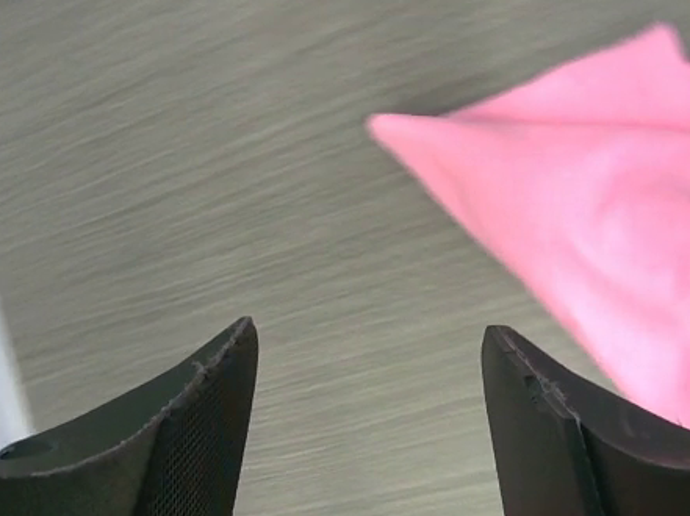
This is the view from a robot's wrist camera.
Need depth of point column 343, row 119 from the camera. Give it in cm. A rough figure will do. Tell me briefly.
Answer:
Looking through the camera, point column 343, row 119 is about 38cm away.
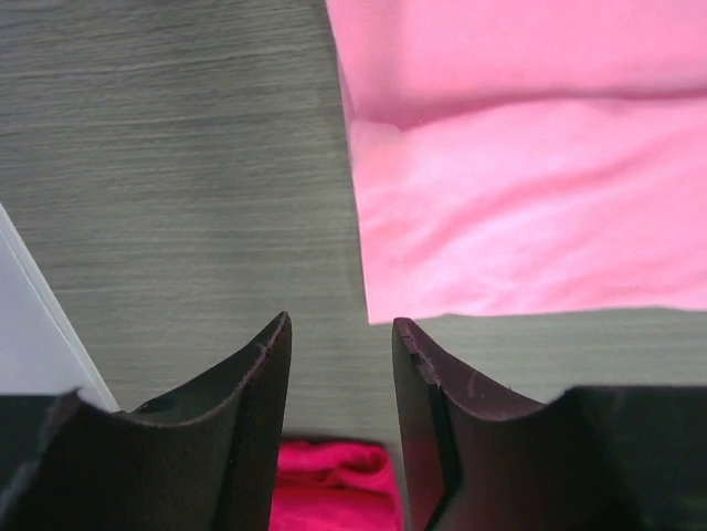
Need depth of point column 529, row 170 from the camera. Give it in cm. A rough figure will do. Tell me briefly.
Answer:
Looking through the camera, point column 529, row 170 is about 21cm away.
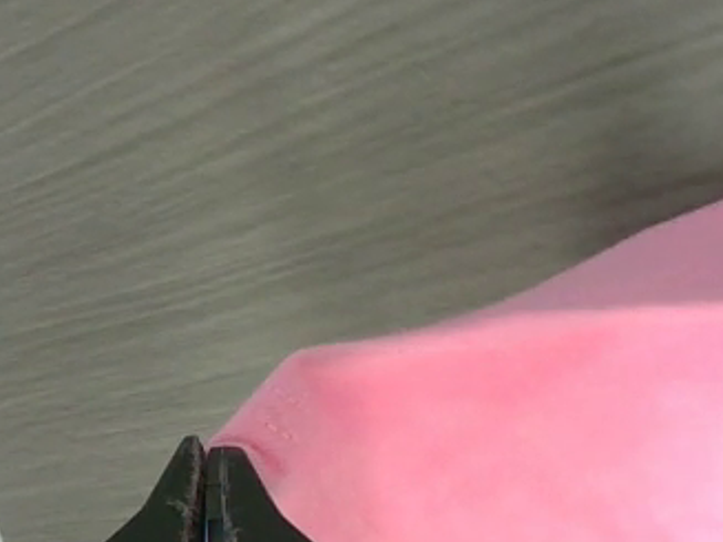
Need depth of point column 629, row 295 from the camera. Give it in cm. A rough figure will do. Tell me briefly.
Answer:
Looking through the camera, point column 629, row 295 is about 29cm away.
